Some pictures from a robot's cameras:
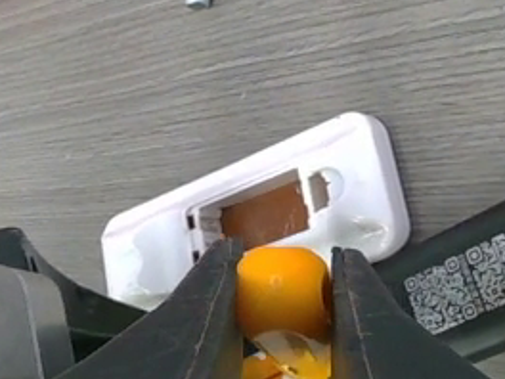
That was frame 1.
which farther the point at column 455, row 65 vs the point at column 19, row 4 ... point at column 19, row 4
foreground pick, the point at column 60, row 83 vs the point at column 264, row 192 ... point at column 264, row 192
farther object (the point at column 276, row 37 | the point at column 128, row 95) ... point at column 128, row 95
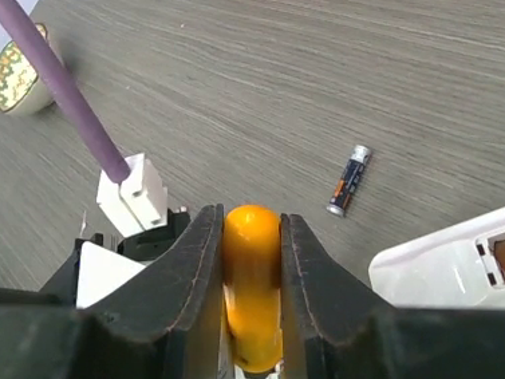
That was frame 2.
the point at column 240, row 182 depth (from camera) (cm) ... 34.9
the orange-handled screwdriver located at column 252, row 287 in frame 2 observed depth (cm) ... 13.4
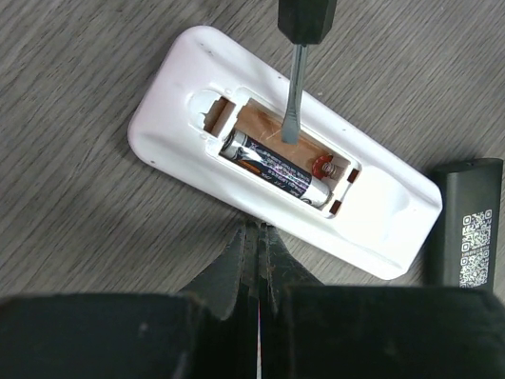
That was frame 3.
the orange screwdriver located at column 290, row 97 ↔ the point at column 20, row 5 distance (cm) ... 8.6
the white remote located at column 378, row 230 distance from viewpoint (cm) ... 14.9
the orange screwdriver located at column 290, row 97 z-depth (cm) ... 11.2
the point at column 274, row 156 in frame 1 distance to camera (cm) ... 25.6
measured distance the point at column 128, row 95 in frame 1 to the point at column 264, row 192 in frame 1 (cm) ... 9.9
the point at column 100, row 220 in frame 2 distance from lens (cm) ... 42.0
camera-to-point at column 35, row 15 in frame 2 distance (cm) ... 62.1
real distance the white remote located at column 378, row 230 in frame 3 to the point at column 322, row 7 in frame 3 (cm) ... 9.7
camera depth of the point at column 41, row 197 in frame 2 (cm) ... 48.1
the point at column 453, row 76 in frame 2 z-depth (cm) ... 28.5
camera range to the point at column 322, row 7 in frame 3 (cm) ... 7.9
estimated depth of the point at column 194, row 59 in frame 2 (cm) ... 42.0
